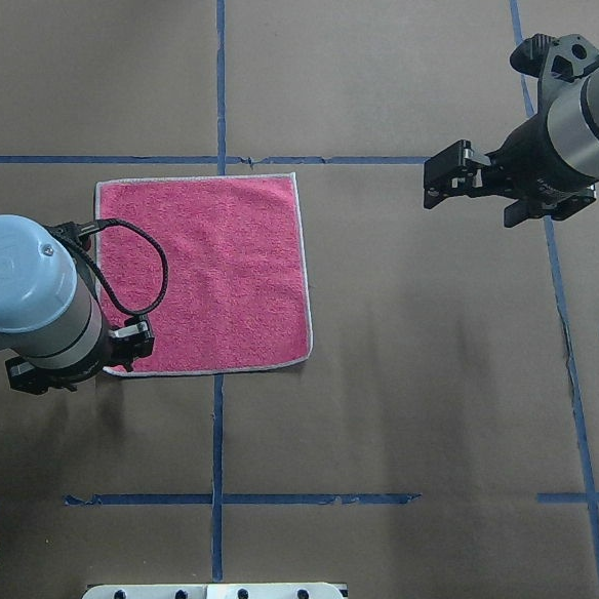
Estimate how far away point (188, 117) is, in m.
0.920
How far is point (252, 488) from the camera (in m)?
0.760
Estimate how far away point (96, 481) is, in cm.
76.2
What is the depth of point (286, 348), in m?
0.810
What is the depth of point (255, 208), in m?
0.872
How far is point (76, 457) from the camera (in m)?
0.768
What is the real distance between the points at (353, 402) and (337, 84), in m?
0.410
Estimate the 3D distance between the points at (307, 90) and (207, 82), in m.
0.130
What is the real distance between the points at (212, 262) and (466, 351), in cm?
30.8
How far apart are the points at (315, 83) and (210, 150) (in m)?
0.168
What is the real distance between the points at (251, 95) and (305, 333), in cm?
32.3
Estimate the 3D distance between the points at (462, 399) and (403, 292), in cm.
13.5
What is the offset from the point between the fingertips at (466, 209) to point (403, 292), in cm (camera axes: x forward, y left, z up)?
10.3, 4.0, -9.2
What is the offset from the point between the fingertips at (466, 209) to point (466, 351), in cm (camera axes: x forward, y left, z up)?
8.1, -2.6, -15.7
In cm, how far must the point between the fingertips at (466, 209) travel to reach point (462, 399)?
21.6
